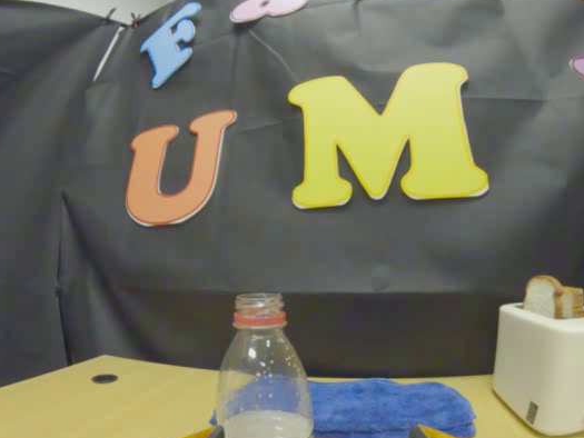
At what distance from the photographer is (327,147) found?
0.719 metres

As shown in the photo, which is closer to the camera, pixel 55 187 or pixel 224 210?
pixel 224 210

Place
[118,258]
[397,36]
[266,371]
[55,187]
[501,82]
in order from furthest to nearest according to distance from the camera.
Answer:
[55,187]
[118,258]
[397,36]
[501,82]
[266,371]

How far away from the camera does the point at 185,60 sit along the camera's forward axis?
1.024 m

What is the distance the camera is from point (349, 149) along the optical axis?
0.695 metres

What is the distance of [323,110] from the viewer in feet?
2.425

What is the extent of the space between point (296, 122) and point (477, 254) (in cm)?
46.8

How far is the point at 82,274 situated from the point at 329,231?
653mm

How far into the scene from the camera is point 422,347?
0.579m

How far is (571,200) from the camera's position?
1.574 feet

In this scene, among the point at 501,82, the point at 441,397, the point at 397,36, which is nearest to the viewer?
the point at 441,397

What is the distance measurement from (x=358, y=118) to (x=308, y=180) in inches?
6.81

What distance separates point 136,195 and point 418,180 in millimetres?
678

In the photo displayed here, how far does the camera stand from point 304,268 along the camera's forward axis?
68.4cm

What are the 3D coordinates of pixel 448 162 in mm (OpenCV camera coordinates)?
(266, -123, 595)

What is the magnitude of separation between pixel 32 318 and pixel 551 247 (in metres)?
1.228

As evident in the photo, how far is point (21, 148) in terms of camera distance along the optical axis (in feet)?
3.265

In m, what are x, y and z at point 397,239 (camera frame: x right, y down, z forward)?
(0.184, 0.035, 0.621)

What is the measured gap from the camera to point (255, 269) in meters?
0.720

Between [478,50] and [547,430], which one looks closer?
[547,430]

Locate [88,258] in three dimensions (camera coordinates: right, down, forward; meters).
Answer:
(-0.532, 0.086, 0.854)

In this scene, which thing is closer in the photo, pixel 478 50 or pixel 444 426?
pixel 444 426

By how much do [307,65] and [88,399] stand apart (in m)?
0.876
